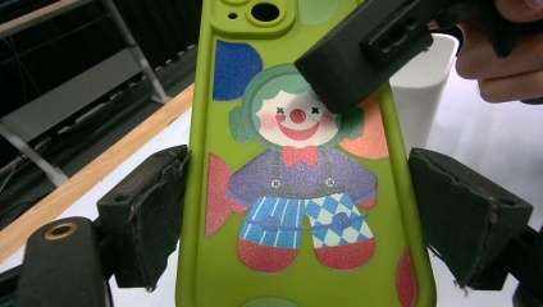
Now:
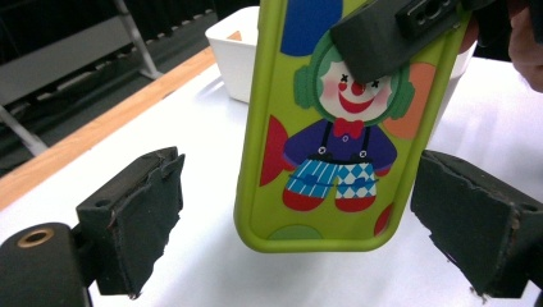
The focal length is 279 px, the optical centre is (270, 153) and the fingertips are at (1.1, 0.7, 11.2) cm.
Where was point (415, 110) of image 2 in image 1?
[373, 127]
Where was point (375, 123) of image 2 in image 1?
[331, 146]
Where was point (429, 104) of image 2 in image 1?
[386, 119]
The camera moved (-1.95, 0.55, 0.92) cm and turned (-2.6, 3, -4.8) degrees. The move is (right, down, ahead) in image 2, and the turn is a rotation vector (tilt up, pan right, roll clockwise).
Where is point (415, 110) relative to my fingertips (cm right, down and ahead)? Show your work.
Match in image 1: (373, 127)
Lens distortion: small
Corrected for the turn = (373, 127) rotated by (2.6, -3, 4.8) degrees = (359, 123)
Parallax in x = 359 − 415 = -56 px
Pixels from centre = 359 − 270 = 89 px
Depth = (focal length × move right − pixels from centre × move ahead) ÷ parallax = (279 × (-1.95) − 89 × 0.92) ÷ (-56) = (-544.05 − 81.88) ÷ (-56) = -625.93 ÷ (-56) = 11.2 cm
Right of the camera = (x − centre x) × depth ÷ focal length = (415 − 270) × 11.2 ÷ 279 = 5.8 cm
Down from the camera = (y − centre y) × depth ÷ focal length = (110 − 153) × 11.2 ÷ 279 = -1.7 cm
From the fingertips = (right, down, depth) − fingertips = (5.8, -1.7, 11.2) − (1.1, 0.7, 11.2) = (4.7, -2.4, 0.0) cm
Would the fingertips close on that exact spot? no
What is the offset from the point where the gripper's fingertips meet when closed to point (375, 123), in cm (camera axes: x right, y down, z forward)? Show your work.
Match in image 1: (331, 146)
Lens distortion: small
Corrected for the turn = (331, 146) rotated by (2.6, -3, 4.8) degrees = (317, 138)
Parallax in x = 317 − 375 = -58 px
Pixels from centre = 317 − 270 = 47 px
Depth = (focal length × move right − pixels from centre × move ahead) ÷ parallax = (279 × (-1.95) − 47 × 0.92) ÷ (-58) = (-544.05 − 43.24) ÷ (-58) = -587.29 ÷ (-58) = 10.1 cm
Right of the camera = (x − centre x) × depth ÷ focal length = (375 − 270) × 10.1 ÷ 279 = 3.8 cm
Down from the camera = (y − centre y) × depth ÷ focal length = (123 − 153) × 10.1 ÷ 279 = -1.1 cm
From the fingertips = (right, down, depth) − fingertips = (3.8, -1.1, 10.1) − (1.1, 0.7, 11.2) = (2.7, -1.8, -1.1) cm
Would the fingertips close on that exact spot? no
